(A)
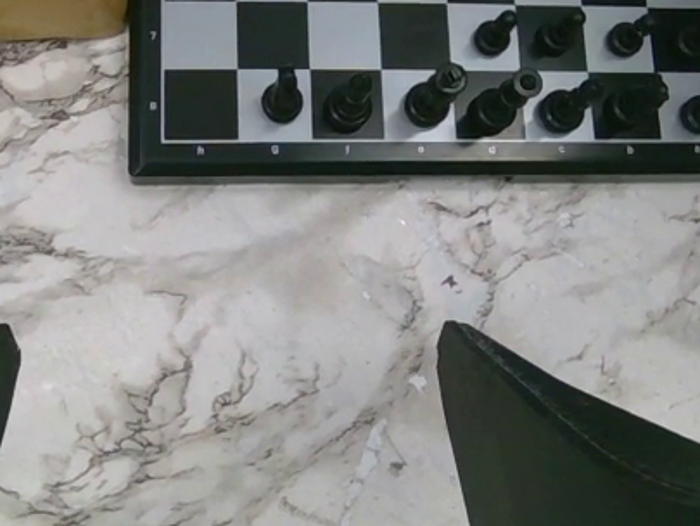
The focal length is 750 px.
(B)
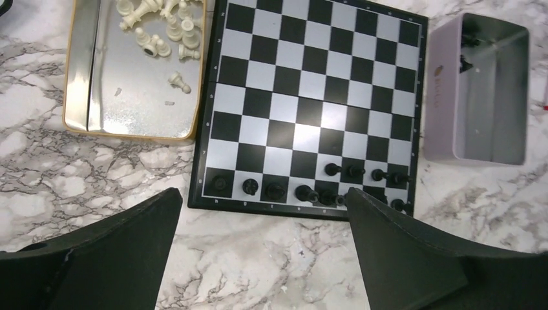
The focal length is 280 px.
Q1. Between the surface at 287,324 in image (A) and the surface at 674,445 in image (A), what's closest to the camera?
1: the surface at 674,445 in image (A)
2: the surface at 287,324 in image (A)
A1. 1

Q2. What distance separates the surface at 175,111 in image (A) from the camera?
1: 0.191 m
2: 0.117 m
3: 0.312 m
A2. 3

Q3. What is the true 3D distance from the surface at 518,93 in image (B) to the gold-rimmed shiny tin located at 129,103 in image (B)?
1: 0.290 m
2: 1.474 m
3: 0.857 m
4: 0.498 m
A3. 4

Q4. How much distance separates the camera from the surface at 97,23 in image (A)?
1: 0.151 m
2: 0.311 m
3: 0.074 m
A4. 2

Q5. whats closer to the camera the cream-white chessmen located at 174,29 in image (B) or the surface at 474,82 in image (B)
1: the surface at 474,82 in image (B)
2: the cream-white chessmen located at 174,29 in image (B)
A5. 2

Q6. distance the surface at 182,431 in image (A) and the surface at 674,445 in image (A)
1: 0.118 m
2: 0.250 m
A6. 2

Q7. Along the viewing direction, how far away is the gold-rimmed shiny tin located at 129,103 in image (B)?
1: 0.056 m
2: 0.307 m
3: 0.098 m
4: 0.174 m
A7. 2

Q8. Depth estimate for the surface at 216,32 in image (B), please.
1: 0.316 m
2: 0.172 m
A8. 1

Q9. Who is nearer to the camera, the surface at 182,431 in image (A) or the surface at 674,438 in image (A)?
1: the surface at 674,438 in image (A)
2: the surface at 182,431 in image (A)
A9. 1

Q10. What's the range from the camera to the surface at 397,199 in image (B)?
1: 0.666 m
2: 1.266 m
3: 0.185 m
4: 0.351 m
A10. 4

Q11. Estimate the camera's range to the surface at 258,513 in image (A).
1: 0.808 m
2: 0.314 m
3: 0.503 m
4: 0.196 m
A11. 2

